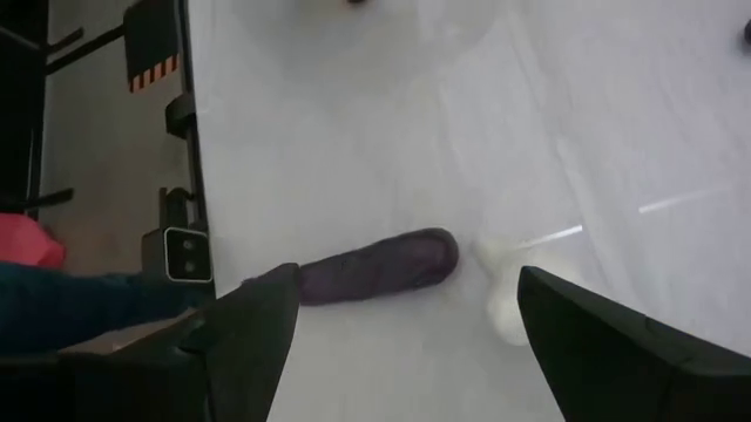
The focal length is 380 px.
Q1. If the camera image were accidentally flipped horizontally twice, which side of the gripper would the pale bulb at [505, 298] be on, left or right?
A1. right

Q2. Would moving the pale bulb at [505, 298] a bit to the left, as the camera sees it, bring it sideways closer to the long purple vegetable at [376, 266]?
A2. yes

